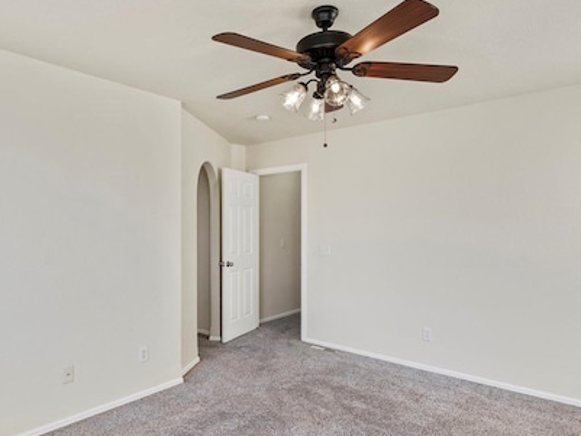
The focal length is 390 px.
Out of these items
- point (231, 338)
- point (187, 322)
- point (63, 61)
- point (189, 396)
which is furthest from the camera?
point (231, 338)

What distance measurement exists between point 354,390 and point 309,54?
255 cm

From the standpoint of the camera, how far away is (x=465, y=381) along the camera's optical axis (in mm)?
3485

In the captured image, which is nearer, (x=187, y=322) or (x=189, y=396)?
(x=189, y=396)

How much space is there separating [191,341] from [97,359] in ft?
3.55

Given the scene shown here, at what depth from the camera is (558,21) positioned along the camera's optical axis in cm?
225

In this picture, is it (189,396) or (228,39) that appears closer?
(228,39)

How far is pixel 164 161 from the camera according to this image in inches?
124

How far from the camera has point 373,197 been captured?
13.5ft

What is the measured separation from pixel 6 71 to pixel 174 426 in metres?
2.46

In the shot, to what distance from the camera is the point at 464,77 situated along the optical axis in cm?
299

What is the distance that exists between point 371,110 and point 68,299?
9.73 ft

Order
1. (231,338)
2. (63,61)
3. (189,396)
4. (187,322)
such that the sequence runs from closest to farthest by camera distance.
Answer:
(63,61) → (189,396) → (187,322) → (231,338)

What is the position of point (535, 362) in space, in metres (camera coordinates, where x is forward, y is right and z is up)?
(3.27, 1.93, -1.17)

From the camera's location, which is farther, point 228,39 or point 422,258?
point 422,258

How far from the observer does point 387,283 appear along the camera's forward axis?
3.98 m

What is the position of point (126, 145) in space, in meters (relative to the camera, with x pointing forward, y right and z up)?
(2.87, -1.24, 0.54)

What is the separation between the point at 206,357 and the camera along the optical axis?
3.79m

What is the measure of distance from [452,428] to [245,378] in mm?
1612

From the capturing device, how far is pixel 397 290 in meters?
3.92

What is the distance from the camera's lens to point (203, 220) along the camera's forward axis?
473cm

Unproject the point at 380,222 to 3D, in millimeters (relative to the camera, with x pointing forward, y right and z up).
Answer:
(4049, 872, -63)

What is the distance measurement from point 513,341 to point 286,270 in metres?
3.07
